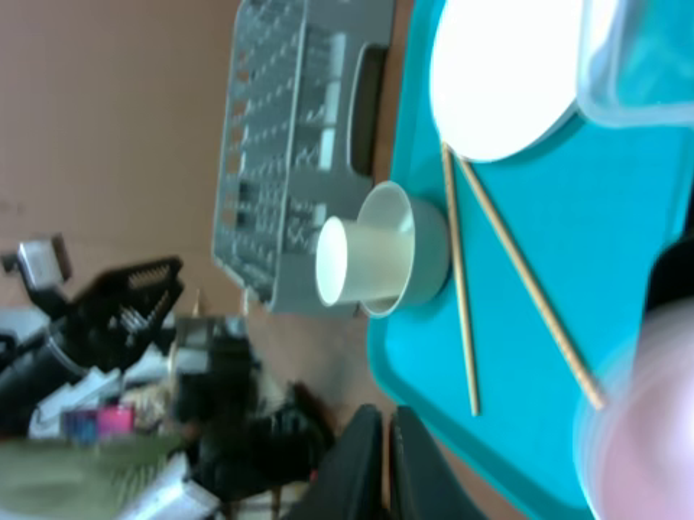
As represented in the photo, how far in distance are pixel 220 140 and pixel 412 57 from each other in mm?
751

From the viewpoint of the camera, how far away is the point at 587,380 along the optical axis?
264 mm

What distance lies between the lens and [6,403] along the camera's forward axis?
1.443 feet

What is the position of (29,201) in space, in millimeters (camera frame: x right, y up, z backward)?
(-667, 124, -1038)

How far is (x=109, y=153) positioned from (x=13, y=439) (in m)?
0.732

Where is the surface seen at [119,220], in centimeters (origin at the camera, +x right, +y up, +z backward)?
(-51.2, 9.0, -110.1)

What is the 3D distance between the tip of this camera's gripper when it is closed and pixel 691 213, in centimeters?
21.8

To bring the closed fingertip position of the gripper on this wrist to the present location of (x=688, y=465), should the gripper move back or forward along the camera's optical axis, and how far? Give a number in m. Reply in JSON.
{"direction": "forward", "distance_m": 0.110}

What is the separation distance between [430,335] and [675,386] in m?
0.226

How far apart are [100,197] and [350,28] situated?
2.584 ft

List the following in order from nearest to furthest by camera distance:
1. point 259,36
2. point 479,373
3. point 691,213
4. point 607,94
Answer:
point 607,94, point 691,213, point 479,373, point 259,36

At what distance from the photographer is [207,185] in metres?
1.141

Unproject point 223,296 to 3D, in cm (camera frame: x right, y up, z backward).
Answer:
(-30.7, -9.3, -120.8)

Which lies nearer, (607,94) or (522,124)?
(607,94)

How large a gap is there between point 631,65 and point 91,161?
110.8cm

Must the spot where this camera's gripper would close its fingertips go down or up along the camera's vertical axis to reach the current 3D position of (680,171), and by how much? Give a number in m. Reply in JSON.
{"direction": "up", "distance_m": 0.080}

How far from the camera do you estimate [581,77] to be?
0.541 ft

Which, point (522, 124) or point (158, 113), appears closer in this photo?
point (522, 124)

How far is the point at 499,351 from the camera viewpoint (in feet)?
1.110

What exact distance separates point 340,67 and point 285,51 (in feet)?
0.876

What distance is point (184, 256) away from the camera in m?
1.158

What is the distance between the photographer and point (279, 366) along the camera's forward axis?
2.725 ft

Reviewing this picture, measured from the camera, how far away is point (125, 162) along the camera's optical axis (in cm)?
107.5

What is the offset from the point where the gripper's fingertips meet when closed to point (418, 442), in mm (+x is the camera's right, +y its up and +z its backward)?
(4, 5, 20)

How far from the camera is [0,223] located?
1032 mm

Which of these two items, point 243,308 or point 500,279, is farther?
point 243,308

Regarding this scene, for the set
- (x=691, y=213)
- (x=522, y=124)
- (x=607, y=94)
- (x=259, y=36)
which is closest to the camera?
(x=607, y=94)
